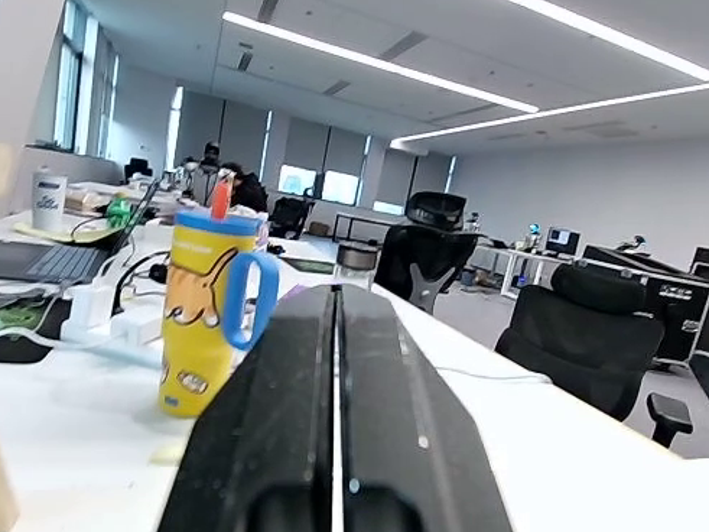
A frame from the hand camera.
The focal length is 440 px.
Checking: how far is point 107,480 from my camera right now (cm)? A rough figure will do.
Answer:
33
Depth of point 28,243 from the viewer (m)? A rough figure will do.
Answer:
0.98
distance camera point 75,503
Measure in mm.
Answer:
304
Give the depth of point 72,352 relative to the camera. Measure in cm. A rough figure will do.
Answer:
53
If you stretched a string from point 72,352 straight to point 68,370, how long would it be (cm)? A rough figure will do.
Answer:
6
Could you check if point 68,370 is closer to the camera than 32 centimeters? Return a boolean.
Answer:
False
